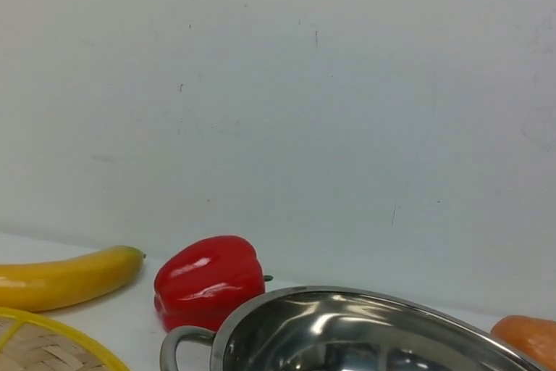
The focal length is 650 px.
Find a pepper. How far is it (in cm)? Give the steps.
Location: (208, 278)
Endpoints: (160, 319), (254, 248)
Span in the image = √((254 - 160)² + (319 - 248)²) = 118 px
Real span ≈ 9.4 cm
Depth = focal length · real span / span in the image = 650 · 9.4 / 118 = 51.8 cm
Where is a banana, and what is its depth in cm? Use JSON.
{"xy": [45, 285], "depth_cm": 50.0}
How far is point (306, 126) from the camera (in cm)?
58.5
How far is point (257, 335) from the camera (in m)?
0.45
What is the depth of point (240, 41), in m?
0.55
